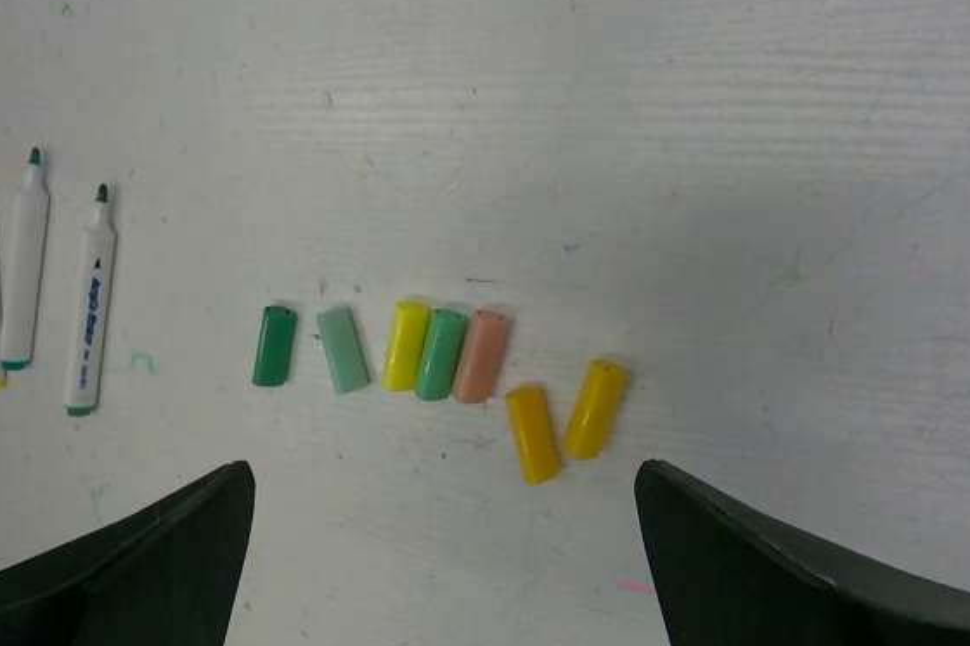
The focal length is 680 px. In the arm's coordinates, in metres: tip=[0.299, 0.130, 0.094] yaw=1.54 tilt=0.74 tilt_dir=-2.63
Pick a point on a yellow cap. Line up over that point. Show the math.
Yellow cap: at (607, 381)
Where the gripper would land: (556, 354)
Gap right in the image ≈ 0.018 m
Gap up in the image ≈ -0.005 m
Image right, in the arm's axes = (cos(yaw), sin(yaw)) = (cos(1.54), sin(1.54)) = (0.031, 1.000)
Image up, in the arm's axes = (-sin(yaw), cos(yaw)) = (-1.000, 0.031)
Move = gap right × image right + gap up × image up = 0.018 × (0.031, 1.000) + (-0.005) × (-1.000, 0.031) = (0.006, 0.018) m
Target = tip + move = (0.299, 0.130) + (0.006, 0.018) = (0.305, 0.148) m
Distance to move = √(0.006² + 0.018²) = 0.019 m
Lined up already (within 0.02 m)? 0.019 < 0.02, so yes
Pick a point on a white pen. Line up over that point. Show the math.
White pen: at (99, 236)
Where the gripper would land: (556, 354)
Gap right in the image ≈ -0.198 m
Gap up in the image ≈ 0.032 m
Image right, in the arm's axes = (cos(yaw), sin(yaw)) = (cos(1.54), sin(1.54)) = (0.031, 1.000)
Image up, in the arm's axes = (-sin(yaw), cos(yaw)) = (-1.000, 0.031)
Move = gap right × image right + gap up × image up = -0.198 × (0.031, 1.000) + 0.032 × (-1.000, 0.031) = (-0.038, -0.197) m
Target = tip + move = (0.299, 0.130) + (-0.038, -0.197) = (0.261, -0.067) m
Distance to move = √((-0.038)² + (-0.197)²) = 0.201 m
Lined up already (within 0.02 m)? 0.201 ≥ 0.02, so no
